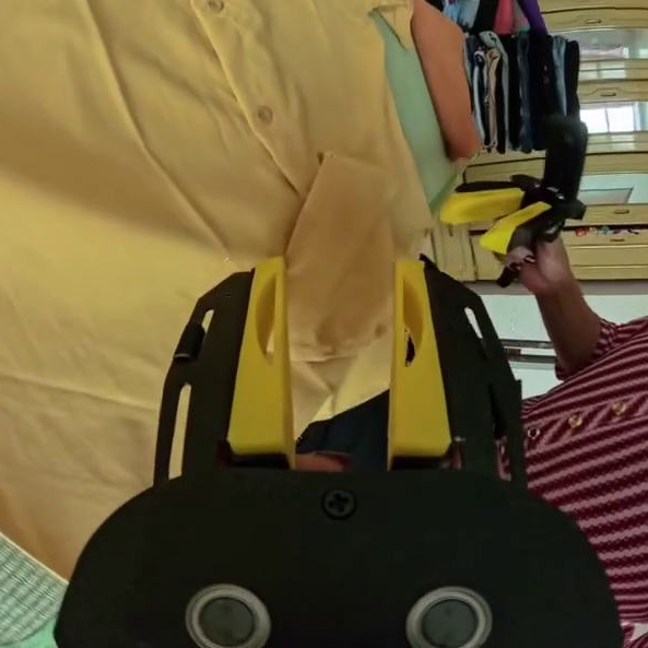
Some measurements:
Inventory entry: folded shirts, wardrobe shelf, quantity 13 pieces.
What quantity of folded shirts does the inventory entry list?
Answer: The entry lists 13 pieces.
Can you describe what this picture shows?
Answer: A black and yellow gripper is held over a yellow button-up shirt, while a person in a striped top holds another similar gripper near wooden cabinets and hanging clothes.
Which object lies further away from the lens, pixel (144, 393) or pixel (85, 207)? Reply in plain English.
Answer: Of pixel (144, 393) and pixel (85, 207), the one farther from the camera is pixel (144, 393).
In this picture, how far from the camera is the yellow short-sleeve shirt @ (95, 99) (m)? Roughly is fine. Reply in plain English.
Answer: The range from the camera to the yellow short-sleeve shirt @ (95, 99) is 0.10 m.
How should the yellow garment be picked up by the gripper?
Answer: Gently pinch a fold of the fabric.
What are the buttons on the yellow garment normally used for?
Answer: They are used to fasten the front of the garment closed.
